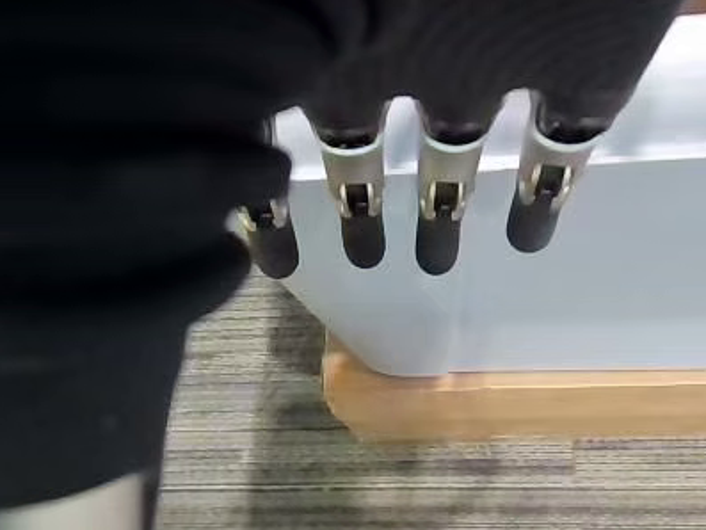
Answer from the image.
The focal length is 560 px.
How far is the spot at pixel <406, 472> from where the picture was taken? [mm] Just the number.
582
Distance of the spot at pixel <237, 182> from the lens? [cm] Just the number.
6.8
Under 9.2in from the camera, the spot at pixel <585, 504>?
No
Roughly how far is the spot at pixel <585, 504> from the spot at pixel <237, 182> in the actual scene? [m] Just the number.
0.606
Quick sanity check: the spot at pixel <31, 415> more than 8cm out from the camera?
No
